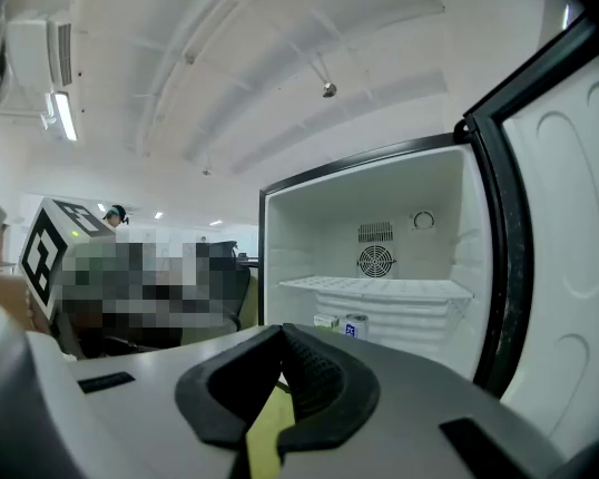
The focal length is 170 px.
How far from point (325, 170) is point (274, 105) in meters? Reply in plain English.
Looks like 2.99 meters.
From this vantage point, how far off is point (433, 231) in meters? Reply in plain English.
About 0.34 meters from the camera.
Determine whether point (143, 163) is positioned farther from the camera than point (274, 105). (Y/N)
Y
